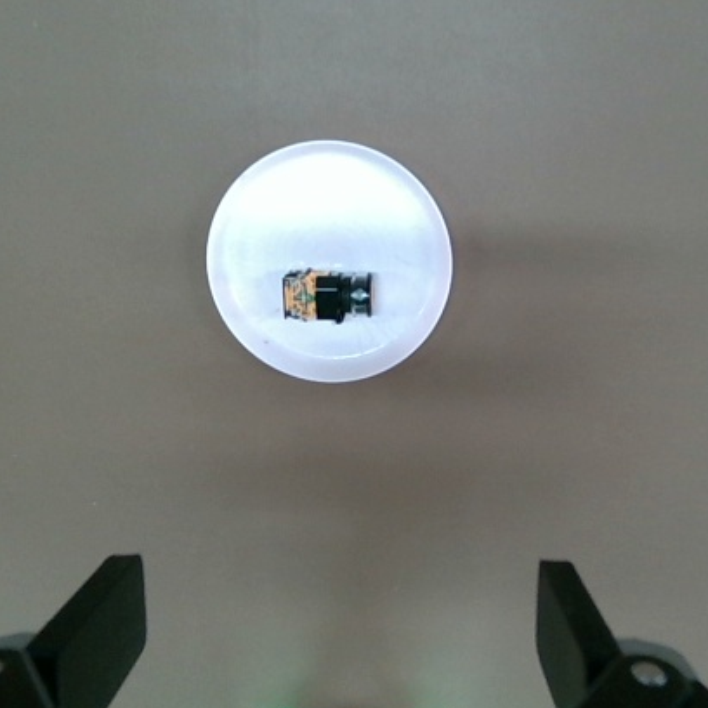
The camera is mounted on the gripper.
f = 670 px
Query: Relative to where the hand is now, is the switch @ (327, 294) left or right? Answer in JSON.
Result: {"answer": "left"}
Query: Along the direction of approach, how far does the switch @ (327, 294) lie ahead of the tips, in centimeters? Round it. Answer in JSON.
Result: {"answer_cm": 35}
